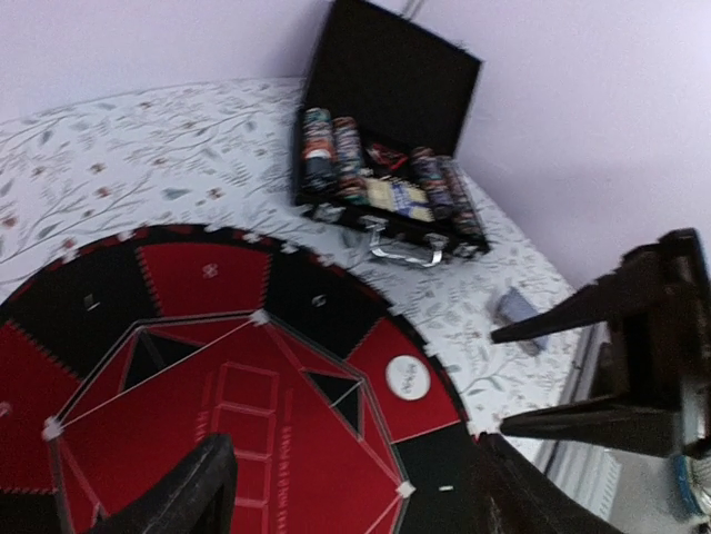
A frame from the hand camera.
Q1. With respect to the gripper, is the white DEALER disc at pixel [406, 373] located on the left or on the right?
A1. Right

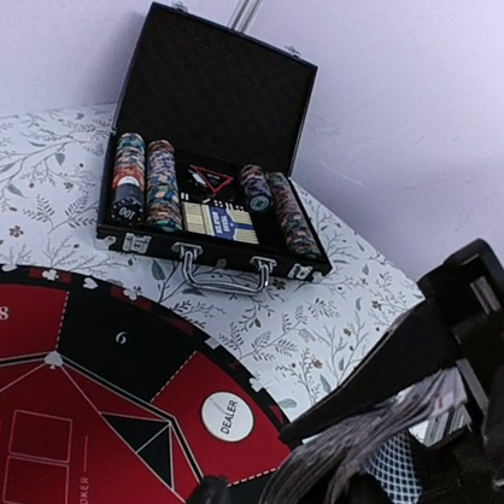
Q2. With respect to the gripper, is the white dealer disc at pixel [227, 416] located on the left or on the right?
A2. Left

